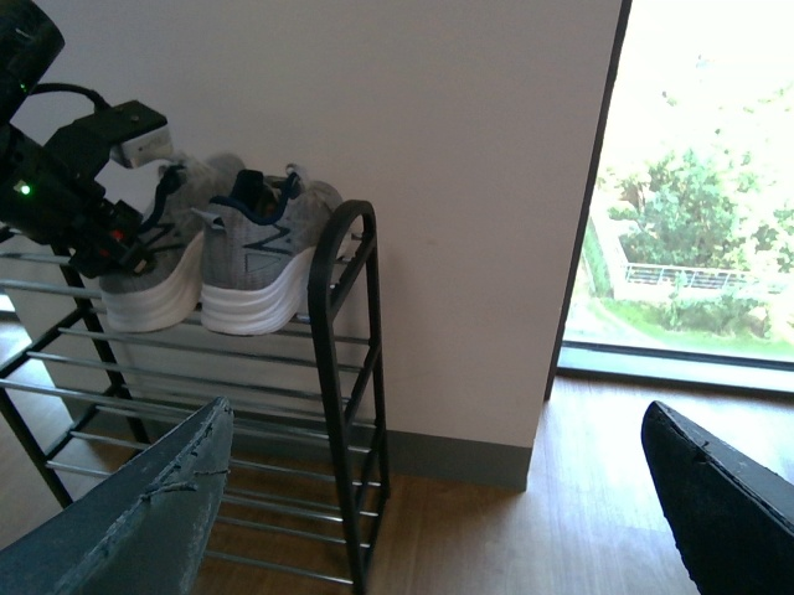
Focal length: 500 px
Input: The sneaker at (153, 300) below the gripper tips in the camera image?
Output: No.
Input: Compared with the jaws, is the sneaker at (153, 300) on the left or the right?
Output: Left.
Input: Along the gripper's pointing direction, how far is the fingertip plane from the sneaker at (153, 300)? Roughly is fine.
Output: 11 inches.
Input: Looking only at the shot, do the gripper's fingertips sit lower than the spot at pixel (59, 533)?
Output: No.
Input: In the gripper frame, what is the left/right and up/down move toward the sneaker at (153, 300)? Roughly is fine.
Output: Left by 8 inches / down by 5 inches.
